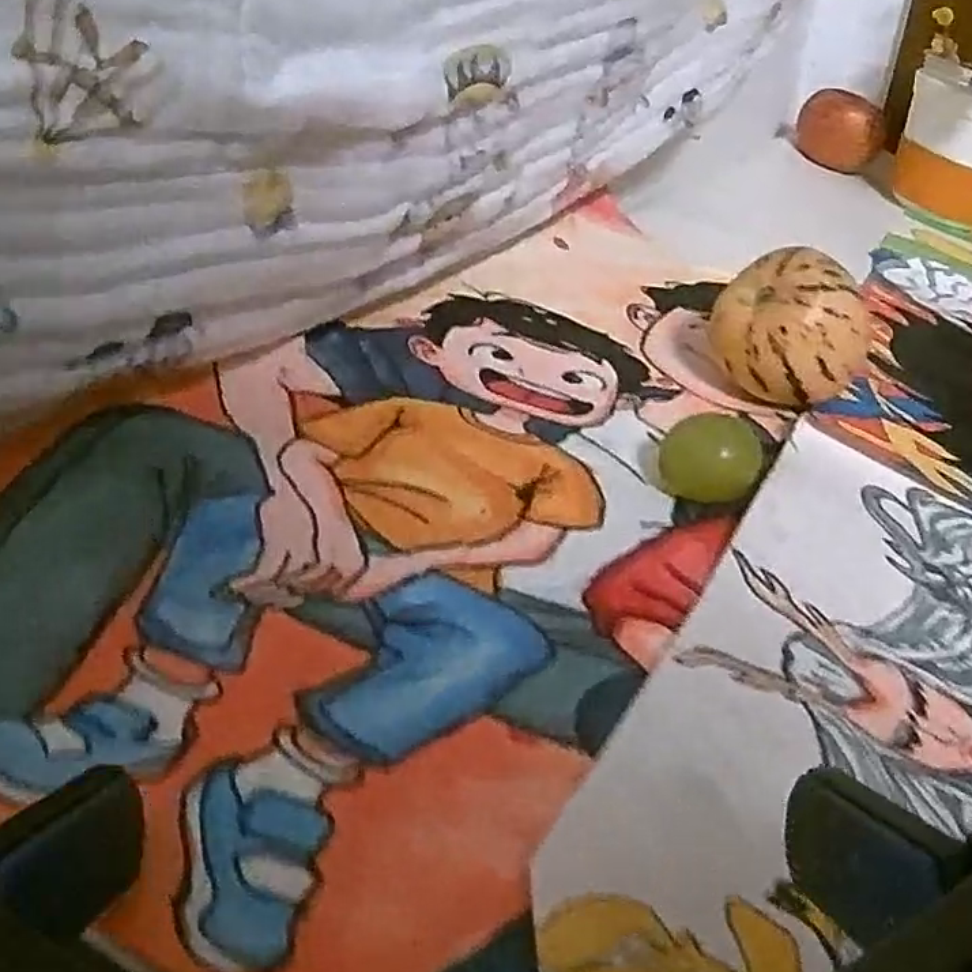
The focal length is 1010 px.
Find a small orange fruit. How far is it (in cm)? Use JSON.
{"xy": [840, 130], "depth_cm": 62.4}
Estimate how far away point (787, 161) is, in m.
0.629
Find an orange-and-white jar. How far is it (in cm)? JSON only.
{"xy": [960, 147], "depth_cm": 56.3}
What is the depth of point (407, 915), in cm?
15.1
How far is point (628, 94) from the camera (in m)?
0.362
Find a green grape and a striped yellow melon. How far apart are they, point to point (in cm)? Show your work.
Green grape: at (711, 456), depth ≈ 26.0 cm
Striped yellow melon: at (790, 331), depth ≈ 29.6 cm
Offset across the image ≈ 5.5 cm
Depth offset = 29.6 − 26.0 = 3.6 cm
Distance = √(offset across the image² + depth offset²) = √(5.5² + 3.6²) = 6.6 cm
